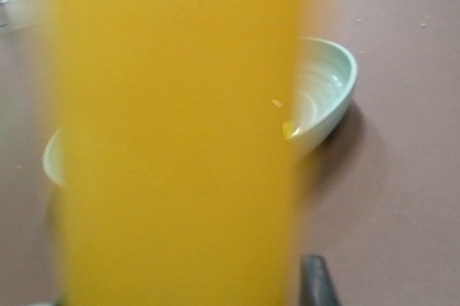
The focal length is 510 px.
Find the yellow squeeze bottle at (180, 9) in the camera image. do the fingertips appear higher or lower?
Lower
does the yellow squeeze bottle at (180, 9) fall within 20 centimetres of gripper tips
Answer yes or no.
Yes
